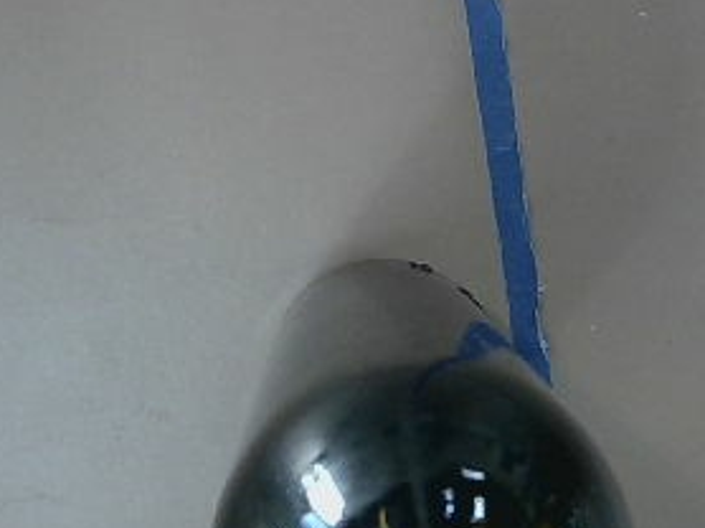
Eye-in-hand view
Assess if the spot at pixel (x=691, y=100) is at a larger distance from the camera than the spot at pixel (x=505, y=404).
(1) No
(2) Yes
2
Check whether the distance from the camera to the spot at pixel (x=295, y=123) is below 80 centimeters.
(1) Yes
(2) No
1
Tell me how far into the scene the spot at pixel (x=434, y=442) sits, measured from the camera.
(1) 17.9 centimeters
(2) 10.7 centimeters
1
